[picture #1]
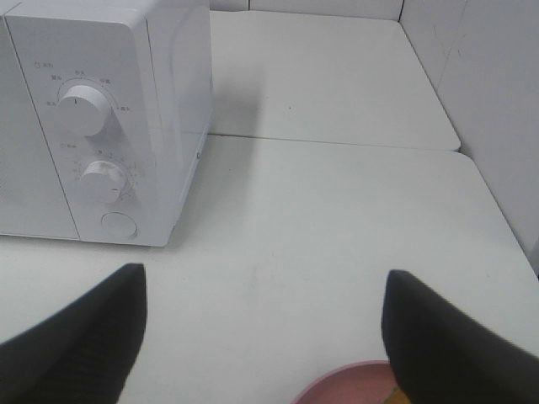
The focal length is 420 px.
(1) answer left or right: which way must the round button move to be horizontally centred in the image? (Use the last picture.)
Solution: right
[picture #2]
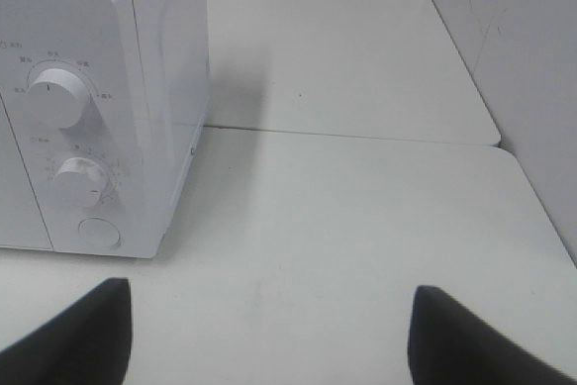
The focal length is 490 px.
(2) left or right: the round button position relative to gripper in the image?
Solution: left
